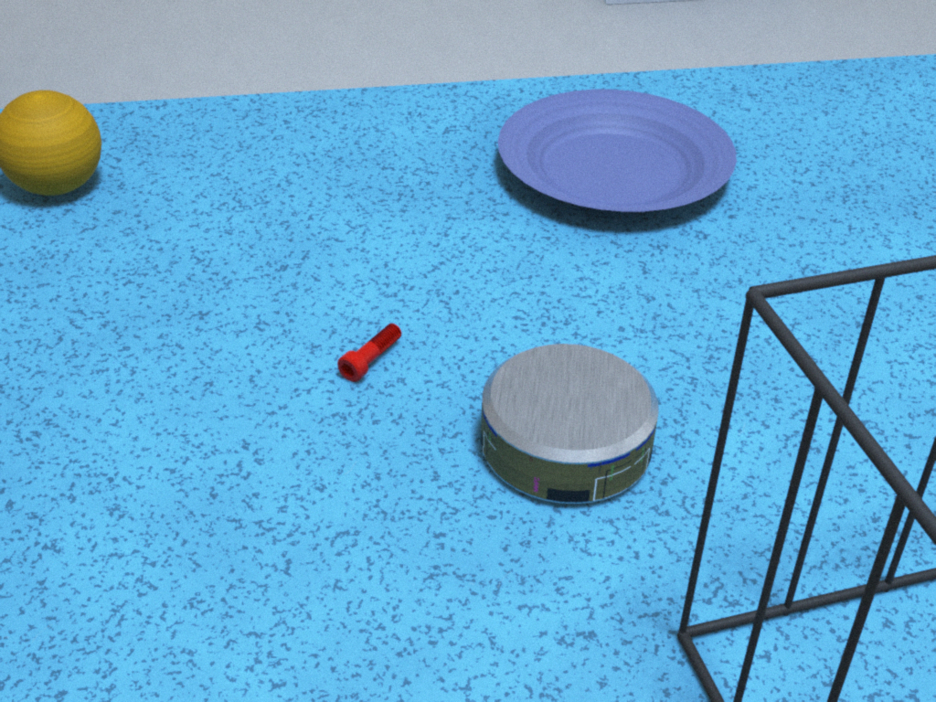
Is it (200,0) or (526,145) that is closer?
(526,145)

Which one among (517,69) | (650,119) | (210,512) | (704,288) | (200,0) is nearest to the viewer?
(210,512)

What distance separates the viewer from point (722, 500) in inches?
23.84

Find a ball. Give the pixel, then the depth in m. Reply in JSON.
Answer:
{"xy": [48, 143], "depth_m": 0.754}

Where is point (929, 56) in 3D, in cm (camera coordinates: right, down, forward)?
(35.4, -22.6, 97.3)

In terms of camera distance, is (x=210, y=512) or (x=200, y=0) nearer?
(x=210, y=512)

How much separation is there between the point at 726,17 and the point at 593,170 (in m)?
2.350

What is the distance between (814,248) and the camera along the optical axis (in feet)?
2.527

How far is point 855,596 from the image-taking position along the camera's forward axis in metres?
0.557

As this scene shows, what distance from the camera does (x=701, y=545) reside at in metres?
0.502

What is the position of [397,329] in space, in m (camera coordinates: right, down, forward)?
(-0.038, -0.012, 0.683)

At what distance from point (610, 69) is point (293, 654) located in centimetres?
241.9

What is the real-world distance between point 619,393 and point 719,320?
0.425 feet

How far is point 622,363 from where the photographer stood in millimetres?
628

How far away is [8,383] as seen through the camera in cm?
65.9

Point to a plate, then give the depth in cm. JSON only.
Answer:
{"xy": [617, 150], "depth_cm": 84.7}

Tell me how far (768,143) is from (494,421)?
0.374 metres

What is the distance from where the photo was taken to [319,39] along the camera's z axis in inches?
113.32

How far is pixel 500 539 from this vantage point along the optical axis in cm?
58.3
